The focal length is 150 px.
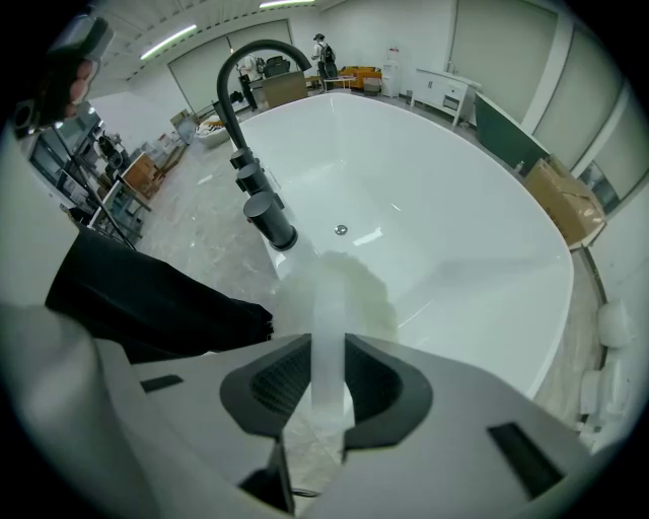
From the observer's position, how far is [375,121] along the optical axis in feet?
1.987

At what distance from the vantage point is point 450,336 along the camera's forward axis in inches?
18.42

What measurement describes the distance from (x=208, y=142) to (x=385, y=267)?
10.447 ft

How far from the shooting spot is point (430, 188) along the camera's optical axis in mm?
564

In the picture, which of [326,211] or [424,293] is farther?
[326,211]

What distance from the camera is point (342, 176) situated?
95.3 centimetres

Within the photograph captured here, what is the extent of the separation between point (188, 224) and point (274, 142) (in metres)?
1.125

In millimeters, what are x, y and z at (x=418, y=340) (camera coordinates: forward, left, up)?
(521, -359, -320)

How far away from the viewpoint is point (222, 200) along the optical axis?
3.912ft

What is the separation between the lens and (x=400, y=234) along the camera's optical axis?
0.742 metres

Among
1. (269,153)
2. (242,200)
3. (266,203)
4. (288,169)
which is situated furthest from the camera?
(242,200)

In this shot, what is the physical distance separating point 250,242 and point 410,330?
1.031m

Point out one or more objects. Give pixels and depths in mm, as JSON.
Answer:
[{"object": "bathtub", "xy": [435, 203], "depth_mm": 576}]

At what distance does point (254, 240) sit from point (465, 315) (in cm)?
121.4

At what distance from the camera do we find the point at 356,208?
2.763ft

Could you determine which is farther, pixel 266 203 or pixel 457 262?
pixel 457 262

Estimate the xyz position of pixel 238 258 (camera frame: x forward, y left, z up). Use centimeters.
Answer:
(92.0, 59.0, 0.9)

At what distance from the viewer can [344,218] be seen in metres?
0.827
